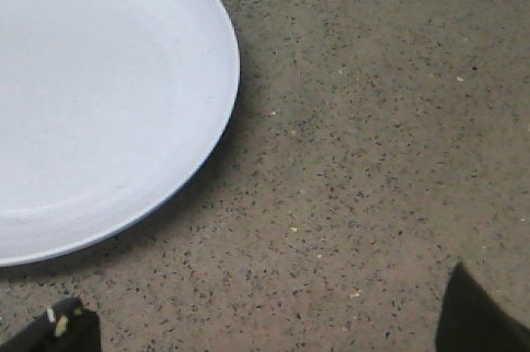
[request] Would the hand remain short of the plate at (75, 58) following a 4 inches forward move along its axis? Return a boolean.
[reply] True
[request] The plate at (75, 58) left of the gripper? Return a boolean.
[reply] True
